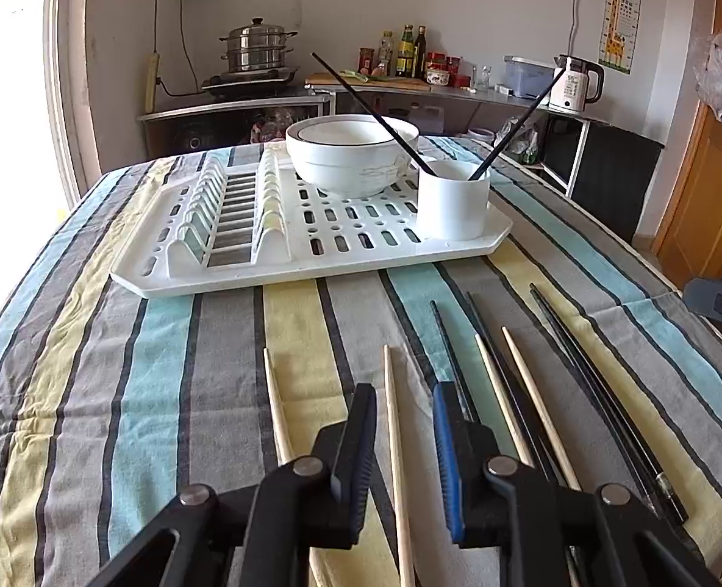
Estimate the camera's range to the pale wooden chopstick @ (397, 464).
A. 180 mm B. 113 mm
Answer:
A
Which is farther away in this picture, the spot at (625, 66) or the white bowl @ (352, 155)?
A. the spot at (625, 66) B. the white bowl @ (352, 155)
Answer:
A
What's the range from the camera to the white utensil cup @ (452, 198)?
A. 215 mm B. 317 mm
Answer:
B
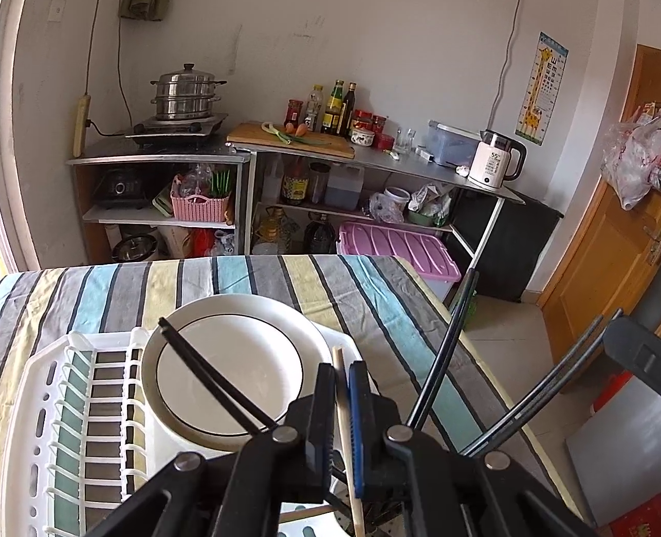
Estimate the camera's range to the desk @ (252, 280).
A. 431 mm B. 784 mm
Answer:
A
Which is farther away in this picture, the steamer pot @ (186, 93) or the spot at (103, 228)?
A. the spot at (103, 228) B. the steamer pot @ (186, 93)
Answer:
A
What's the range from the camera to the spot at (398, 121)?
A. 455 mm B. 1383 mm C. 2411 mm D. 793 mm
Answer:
B
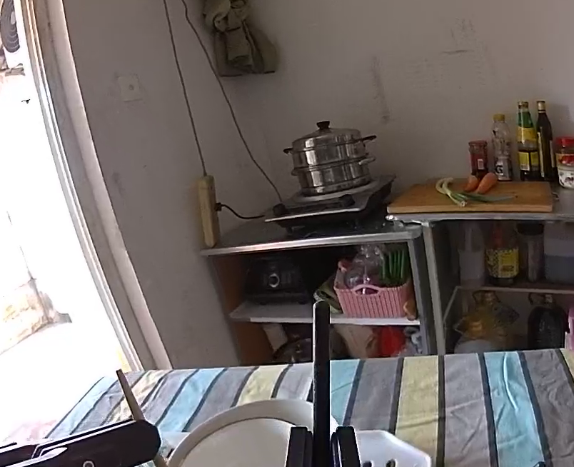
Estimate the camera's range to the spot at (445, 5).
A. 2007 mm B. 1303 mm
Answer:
B
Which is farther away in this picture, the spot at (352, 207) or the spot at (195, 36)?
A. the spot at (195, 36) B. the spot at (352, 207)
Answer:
A
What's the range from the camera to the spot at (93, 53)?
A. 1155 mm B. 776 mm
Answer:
A
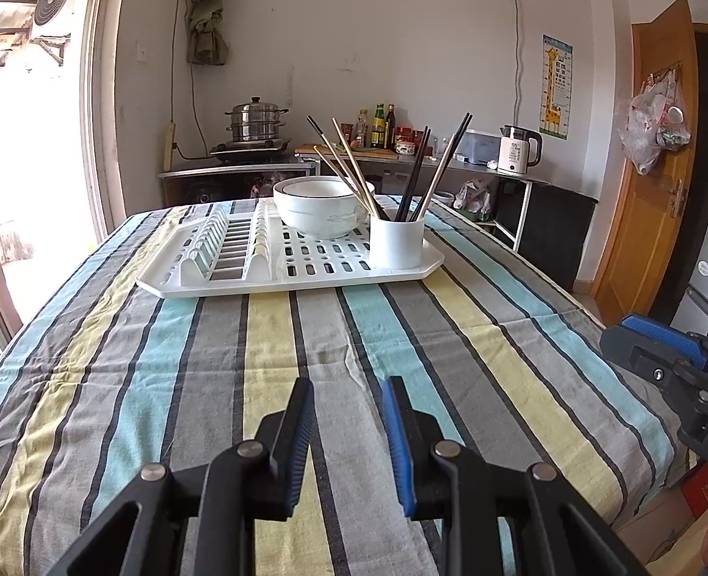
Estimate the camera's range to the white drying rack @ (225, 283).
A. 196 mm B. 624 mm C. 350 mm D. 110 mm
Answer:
C
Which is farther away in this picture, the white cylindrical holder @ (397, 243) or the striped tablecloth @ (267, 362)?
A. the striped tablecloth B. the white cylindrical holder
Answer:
B
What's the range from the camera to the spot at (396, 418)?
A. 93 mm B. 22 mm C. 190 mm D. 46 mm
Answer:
A
